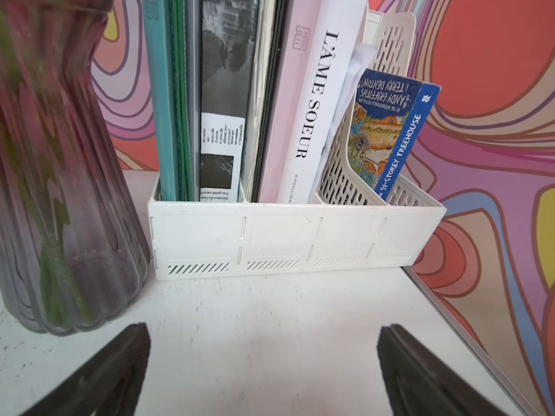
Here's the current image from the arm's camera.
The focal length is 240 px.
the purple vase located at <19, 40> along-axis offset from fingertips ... 5.8 centimeters
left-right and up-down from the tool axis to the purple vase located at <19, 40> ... Left by 10.9 centimeters, then up by 10.1 centimeters
